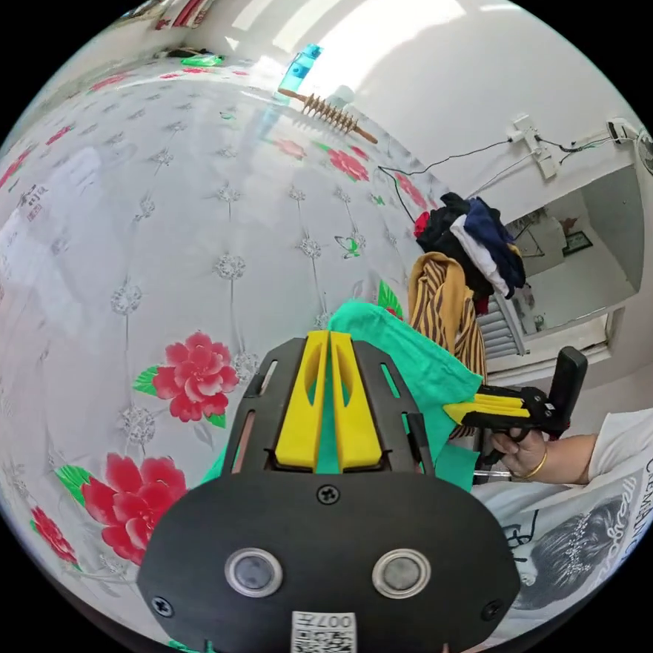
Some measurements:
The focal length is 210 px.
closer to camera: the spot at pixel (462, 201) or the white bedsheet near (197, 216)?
The white bedsheet near (197, 216).
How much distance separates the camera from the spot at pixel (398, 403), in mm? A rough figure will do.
77 mm.
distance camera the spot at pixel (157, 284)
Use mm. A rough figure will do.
157 mm.
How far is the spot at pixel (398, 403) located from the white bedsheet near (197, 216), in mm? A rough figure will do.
270 mm.
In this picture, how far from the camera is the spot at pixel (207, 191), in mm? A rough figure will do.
214 mm.
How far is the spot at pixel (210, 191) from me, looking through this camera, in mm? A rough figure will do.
217 mm.
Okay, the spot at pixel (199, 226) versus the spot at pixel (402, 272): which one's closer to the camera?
The spot at pixel (199, 226).
